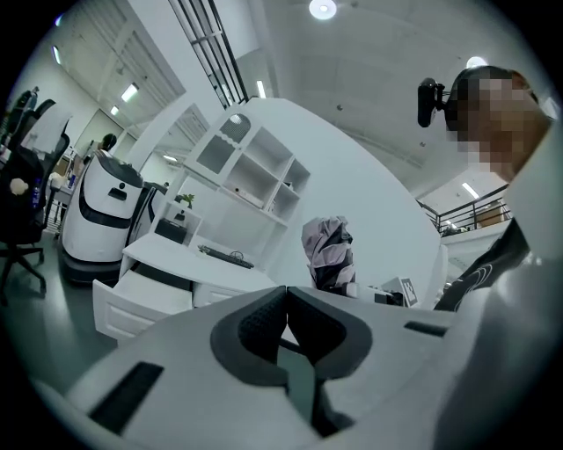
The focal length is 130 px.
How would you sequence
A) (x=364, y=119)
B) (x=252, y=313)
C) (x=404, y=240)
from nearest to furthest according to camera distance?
1. (x=252, y=313)
2. (x=404, y=240)
3. (x=364, y=119)

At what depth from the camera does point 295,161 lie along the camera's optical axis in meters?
1.229

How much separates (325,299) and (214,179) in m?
0.969

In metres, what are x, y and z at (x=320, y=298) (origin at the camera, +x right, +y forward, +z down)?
(0.027, 0.085, 0.053)

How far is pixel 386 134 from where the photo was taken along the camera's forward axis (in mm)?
3312

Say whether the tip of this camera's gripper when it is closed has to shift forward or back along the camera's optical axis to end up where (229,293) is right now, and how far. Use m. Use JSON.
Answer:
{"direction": "forward", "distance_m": 0.524}

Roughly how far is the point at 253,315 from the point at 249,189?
125.5cm

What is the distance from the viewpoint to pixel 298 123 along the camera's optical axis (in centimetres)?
185.4

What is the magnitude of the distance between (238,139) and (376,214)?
1.539 m

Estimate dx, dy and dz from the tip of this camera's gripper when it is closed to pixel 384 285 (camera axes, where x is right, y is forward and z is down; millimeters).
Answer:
(184, 92, 63)

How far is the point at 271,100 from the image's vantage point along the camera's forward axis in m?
2.189

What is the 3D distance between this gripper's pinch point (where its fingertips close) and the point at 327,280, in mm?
94

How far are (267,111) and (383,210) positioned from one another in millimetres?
2555

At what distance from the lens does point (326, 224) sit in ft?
0.684

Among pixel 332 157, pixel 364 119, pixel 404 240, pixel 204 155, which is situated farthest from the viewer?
pixel 364 119

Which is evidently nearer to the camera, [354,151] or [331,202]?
[331,202]

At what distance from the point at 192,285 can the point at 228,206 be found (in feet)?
3.905

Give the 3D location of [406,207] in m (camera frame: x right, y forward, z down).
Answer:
(1.562, 1.313, -0.199)

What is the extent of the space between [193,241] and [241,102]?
317.9 cm

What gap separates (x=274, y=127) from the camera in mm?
1861

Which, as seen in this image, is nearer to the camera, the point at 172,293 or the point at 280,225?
the point at 172,293

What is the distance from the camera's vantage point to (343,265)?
178mm

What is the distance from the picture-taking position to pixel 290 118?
6.301 feet

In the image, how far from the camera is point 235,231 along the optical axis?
153.8 centimetres

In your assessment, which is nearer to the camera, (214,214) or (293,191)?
(293,191)

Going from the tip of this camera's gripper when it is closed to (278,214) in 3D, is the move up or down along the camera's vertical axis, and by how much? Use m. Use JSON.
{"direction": "up", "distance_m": 0.145}

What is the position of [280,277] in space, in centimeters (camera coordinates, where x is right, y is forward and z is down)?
(-2.5, 115.5, 48.8)
